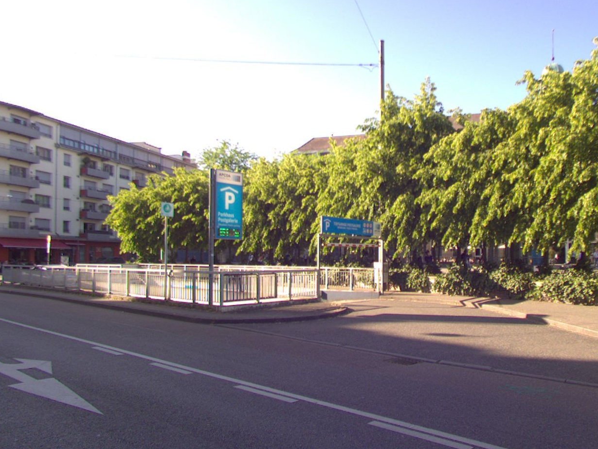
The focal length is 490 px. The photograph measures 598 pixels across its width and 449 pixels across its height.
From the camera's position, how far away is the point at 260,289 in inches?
570

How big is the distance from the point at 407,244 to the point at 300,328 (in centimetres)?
970

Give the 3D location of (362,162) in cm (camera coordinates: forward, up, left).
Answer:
(1946, 239, -259)

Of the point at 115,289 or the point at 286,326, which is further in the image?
the point at 115,289

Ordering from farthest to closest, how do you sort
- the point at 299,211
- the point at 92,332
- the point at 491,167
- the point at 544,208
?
1. the point at 299,211
2. the point at 491,167
3. the point at 544,208
4. the point at 92,332

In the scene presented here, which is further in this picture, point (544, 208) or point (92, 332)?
point (544, 208)

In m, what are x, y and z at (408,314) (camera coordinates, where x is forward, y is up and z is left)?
(13.05, -2.41, -3.02)

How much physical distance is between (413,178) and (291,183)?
10.2m

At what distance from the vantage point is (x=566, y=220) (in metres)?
13.7

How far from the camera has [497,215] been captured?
50.2 ft

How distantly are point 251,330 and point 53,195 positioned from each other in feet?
196

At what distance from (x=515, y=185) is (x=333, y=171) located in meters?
10.2

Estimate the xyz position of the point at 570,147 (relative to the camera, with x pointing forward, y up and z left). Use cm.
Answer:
(1278, 205, -741)

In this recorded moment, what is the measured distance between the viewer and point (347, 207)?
23241 mm

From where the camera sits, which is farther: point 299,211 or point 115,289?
point 299,211

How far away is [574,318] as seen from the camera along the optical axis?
10959 millimetres

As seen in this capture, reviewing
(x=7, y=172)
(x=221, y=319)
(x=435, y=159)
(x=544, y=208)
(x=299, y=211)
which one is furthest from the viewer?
(x=7, y=172)

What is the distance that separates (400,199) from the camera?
60.3 ft

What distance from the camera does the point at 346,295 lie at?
796 inches

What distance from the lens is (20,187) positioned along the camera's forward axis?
57.2 m

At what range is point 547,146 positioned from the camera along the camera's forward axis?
559 inches

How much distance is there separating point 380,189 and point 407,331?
395 inches

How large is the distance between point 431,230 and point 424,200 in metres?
1.48
